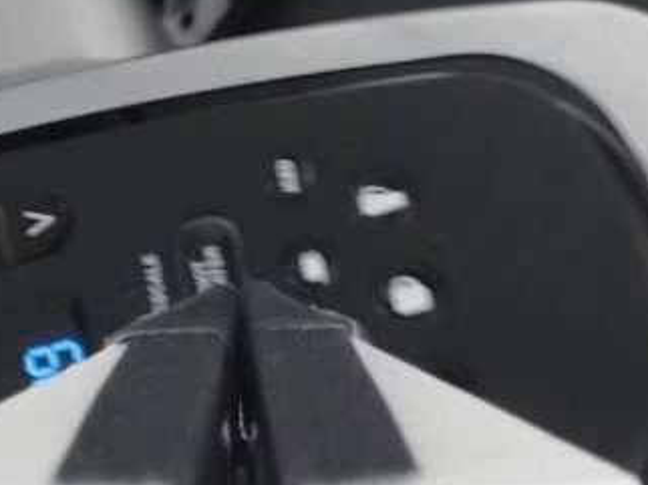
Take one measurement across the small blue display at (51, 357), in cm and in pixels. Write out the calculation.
True span ≈ 1.0 cm
Edge pixels: (23, 367), (86, 346)
Span in pixels = √((86 − 23)² + (367 − 346)²) = 66 px
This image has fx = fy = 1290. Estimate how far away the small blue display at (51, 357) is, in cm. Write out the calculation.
Depth = focal length × true span ÷ span in pixels = 1290 × 1.0 ÷ 66 = 19.5 cm
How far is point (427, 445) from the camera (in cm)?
7.6
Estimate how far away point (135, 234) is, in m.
0.199
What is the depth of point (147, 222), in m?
0.200
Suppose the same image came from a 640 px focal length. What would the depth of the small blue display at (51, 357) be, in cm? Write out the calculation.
Depth = focal length × true span ÷ span in pixels = 640 × 1.0 ÷ 66 = 9.7 cm
